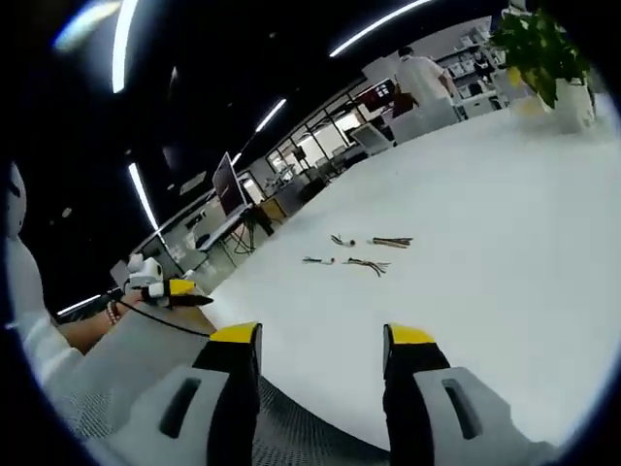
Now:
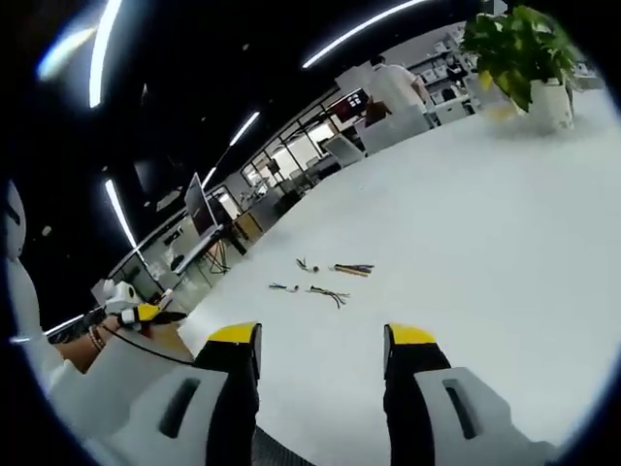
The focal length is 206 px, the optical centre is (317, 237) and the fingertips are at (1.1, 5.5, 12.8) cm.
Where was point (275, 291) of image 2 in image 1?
[308, 265]
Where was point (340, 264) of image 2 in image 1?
[378, 237]
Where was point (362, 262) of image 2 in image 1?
[400, 236]
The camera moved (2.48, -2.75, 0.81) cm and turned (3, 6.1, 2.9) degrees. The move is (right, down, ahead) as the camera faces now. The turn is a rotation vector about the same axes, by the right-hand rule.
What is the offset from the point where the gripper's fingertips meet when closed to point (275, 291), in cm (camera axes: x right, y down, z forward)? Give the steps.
Same point in image 1: (308, 265)
Lens distortion: too large to triangulate
Depth by eye ≈ 37.6 cm
Right of the camera ≈ -8.0 cm
Down from the camera ≈ 10.2 cm
From the fingertips = (right, down, depth) − fingertips = (-8.0, 10.2, 37.6) − (1.1, 5.5, 12.8) = (-9.1, 4.7, 24.8) cm
Between the fingers? no
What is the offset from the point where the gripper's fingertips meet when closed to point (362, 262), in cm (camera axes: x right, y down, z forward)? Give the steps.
Same point in image 1: (400, 236)
Lens distortion: too large to triangulate
Depth by eye ≈ 29.4 cm
Right of the camera = (x − centre x) × depth ÷ focal length = (362 − 317) × 29.4 ÷ 206 = 6.4 cm
Down from the camera = (y − centre y) × depth ÷ focal length = (262 − 237) × 29.4 ÷ 206 = 3.6 cm
From the fingertips = (right, down, depth) − fingertips = (6.4, 3.6, 29.4) − (1.1, 5.5, 12.8) = (5.3, -1.9, 16.6) cm
Between the fingers? no
